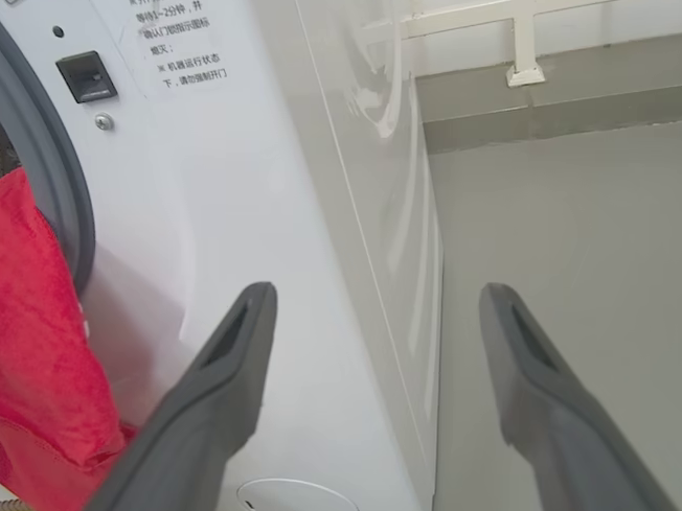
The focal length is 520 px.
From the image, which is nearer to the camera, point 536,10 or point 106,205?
point 106,205

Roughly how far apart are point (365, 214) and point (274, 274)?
7.4 centimetres

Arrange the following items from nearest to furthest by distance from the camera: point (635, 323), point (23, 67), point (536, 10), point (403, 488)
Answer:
point (23, 67), point (403, 488), point (635, 323), point (536, 10)

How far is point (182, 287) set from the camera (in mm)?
292

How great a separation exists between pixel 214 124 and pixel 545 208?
669mm

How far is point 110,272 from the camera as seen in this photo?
0.310 metres

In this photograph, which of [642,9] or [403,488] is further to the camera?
[642,9]

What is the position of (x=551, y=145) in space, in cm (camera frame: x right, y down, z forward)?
(39.2, -20.0, 91.2)

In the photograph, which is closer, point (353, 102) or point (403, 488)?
point (353, 102)

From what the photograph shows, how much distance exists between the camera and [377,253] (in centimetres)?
32.4

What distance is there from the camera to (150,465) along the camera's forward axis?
64 millimetres

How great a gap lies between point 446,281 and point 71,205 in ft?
1.693

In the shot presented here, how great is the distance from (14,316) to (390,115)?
0.294 meters

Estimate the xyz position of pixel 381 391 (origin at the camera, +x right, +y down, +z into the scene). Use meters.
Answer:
(0.026, 0.082, 0.313)

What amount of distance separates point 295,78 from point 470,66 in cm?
86.6

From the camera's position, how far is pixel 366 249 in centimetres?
29.8

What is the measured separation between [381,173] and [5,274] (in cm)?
23.6

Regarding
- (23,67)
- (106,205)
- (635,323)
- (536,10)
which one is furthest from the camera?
(536,10)

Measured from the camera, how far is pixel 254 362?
0.087 meters

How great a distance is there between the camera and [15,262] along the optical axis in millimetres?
288

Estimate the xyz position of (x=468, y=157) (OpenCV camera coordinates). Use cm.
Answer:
(24.7, -18.6, 95.7)

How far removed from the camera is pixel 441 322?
0.619 meters

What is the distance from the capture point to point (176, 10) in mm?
183
